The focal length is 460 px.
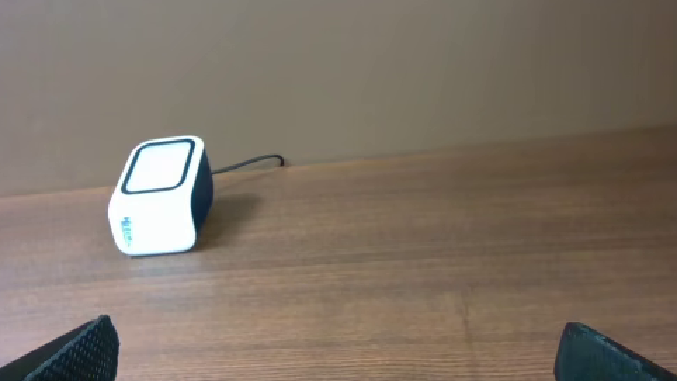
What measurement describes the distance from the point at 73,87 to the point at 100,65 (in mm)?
53

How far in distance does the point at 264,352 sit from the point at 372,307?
0.296 ft

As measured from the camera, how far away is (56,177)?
664 millimetres

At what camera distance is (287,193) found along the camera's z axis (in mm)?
564

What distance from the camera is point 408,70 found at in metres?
0.571

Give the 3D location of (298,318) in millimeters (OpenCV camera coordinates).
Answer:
(-32, 102, 368)

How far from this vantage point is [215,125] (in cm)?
61.6

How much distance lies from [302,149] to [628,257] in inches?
15.74

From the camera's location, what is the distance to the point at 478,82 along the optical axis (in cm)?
57.4

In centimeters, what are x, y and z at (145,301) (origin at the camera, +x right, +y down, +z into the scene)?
(-17.4, 10.0, 41.3)

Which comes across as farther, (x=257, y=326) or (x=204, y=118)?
(x=204, y=118)

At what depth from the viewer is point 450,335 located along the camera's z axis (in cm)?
33.0

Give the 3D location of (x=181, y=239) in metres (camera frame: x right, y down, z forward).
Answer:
(-0.161, 0.050, 0.468)

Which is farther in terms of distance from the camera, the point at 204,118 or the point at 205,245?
the point at 204,118

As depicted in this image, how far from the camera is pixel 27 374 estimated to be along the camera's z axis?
0.228ft

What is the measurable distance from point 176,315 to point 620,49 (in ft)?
1.897

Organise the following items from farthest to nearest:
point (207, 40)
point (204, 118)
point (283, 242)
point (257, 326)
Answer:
point (204, 118)
point (207, 40)
point (283, 242)
point (257, 326)

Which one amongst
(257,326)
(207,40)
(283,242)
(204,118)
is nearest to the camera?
(257,326)

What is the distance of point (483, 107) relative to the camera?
58.9 cm

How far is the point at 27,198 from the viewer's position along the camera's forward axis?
65.9 centimetres

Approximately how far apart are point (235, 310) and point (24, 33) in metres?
0.467

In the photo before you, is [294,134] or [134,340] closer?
[134,340]

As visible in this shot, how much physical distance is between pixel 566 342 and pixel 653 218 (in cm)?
40.8
